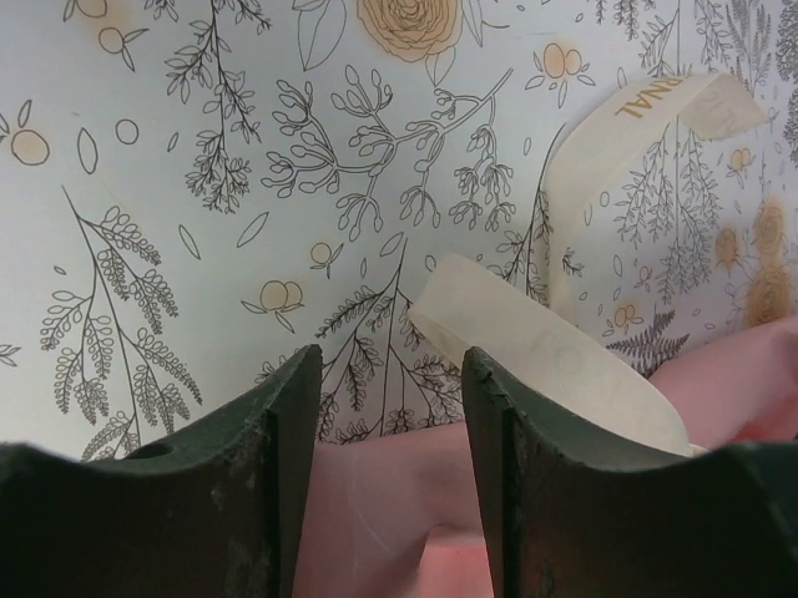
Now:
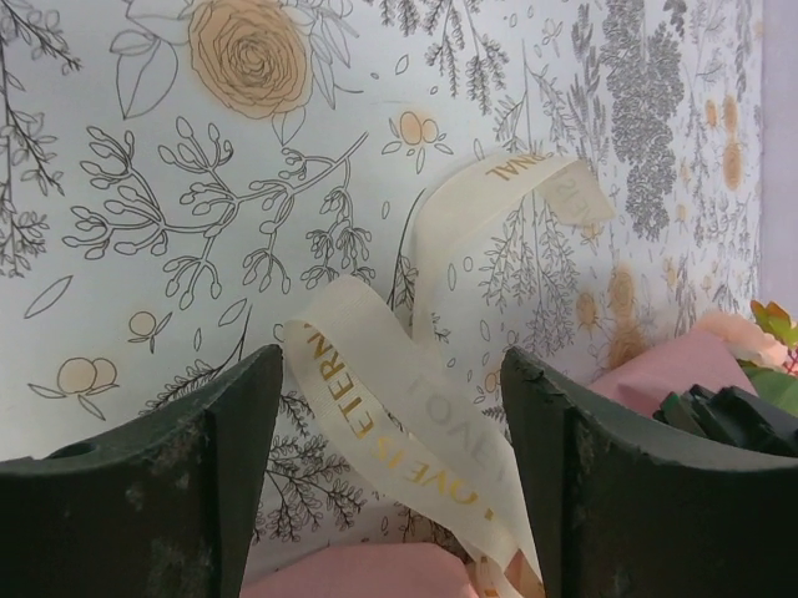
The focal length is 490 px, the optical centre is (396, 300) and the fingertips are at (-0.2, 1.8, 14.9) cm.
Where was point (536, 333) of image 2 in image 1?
[670, 269]
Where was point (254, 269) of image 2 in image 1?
[410, 205]
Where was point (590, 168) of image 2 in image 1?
[745, 90]
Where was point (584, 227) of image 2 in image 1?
[731, 157]
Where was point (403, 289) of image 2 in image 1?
[540, 224]
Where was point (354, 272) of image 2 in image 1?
[496, 207]
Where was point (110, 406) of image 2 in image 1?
[298, 322]
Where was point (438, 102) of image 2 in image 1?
[583, 30]
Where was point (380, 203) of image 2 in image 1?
[522, 140]
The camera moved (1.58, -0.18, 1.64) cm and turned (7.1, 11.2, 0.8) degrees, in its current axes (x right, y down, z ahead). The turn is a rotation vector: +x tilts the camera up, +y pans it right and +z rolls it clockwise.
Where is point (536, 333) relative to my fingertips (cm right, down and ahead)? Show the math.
Same point in image 1: (670, 269)
Lens distortion: small, but there's too little parallax to triangulate reliably
Depth by eye: about 24.5 cm
Right of the camera = (x - centre x) * depth / focal length = (536 - 396) * 24.5 / 490 = 7.0 cm
Down from the camera = (y - centre y) * depth / focal length = (333 - 300) * 24.5 / 490 = 1.6 cm
Offset = (right, down, depth) - fingertips = (7.0, 1.6, 24.5) - (-0.2, 1.8, 14.9) = (7.2, -0.2, 9.6) cm
Between the fingers? no
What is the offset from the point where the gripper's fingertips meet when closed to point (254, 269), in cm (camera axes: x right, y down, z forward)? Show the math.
Same point in image 1: (410, 205)
Lens distortion: small
With the camera's turn undone = (410, 205) rotated by (-7.1, -11.2, -0.8) degrees = (313, 267)
Parallax in x = 313 - 254 = 59 px
Pixels from centre = 313 - 396 = -83 px
Depth = (focal length * move right - pixels from centre * move ahead) / parallax = (490 * 1.58 - (-83) * 1.64) / 59 = (774.2 - (-136.12)) / 59 = 910.32 / 59 = 15.4 cm
Right of the camera = (x - centre x) * depth / focal length = (254 - 396) * 15.4 / 490 = -4.5 cm
Down from the camera = (y - centre y) * depth / focal length = (269 - 300) * 15.4 / 490 = -1.0 cm
Offset = (right, down, depth) - fingertips = (-4.5, -1.0, 15.4) - (-0.2, 1.8, 14.9) = (-4.3, -2.8, 0.5) cm
Between the fingers? no
